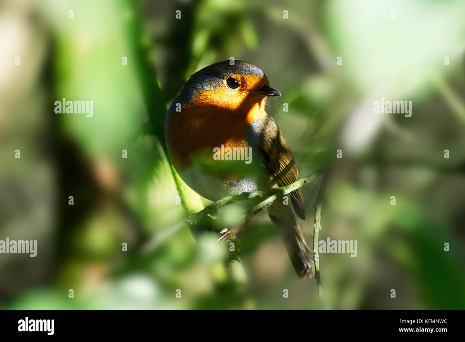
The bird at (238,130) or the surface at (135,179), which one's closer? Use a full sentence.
The nearer to the camera, of the surface at (135,179) and the bird at (238,130), is the surface at (135,179).
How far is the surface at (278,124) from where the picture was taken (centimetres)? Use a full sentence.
From the viewpoint of this photo, the surface at (278,124) is 35.5 cm away.
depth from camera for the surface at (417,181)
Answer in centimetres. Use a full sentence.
Seen from the camera, the surface at (417,181) lies at a depth of 34.6 cm.
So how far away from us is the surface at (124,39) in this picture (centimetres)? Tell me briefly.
The surface at (124,39) sits 28.6 cm from the camera.
